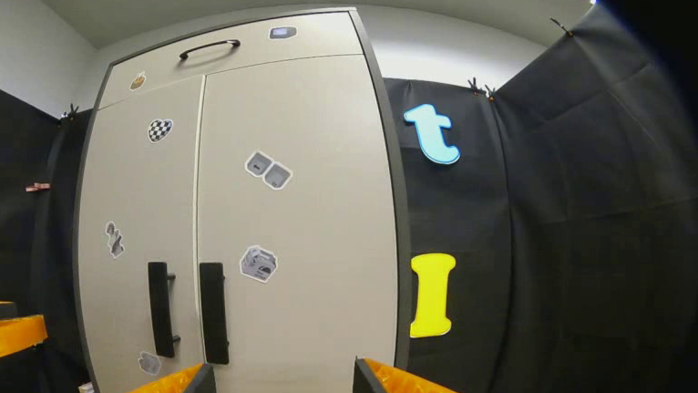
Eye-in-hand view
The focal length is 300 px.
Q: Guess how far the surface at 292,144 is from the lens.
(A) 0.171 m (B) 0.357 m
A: B
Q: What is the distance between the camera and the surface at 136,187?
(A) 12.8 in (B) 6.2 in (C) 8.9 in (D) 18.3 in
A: A
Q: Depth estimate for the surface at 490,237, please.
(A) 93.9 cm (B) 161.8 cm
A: A
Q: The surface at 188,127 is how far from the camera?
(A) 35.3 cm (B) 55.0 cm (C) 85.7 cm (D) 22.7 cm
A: A
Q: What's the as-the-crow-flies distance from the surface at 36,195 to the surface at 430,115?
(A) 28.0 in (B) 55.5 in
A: B
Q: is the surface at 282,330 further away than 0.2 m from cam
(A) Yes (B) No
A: A
